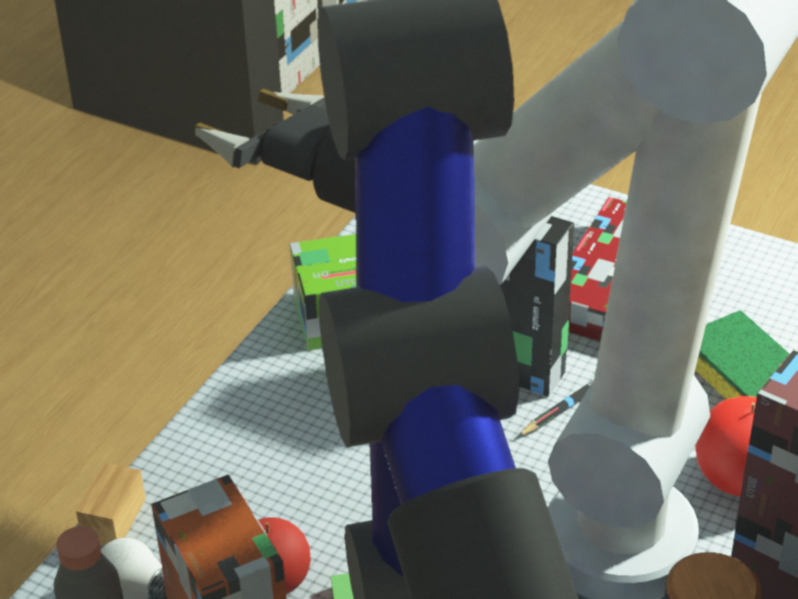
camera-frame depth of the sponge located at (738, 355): 1.5 m
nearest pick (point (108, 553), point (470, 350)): point (470, 350)
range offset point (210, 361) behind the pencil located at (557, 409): 1.0 m
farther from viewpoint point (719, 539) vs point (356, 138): point (719, 539)
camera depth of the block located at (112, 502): 1.4 m
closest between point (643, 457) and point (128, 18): point (643, 457)
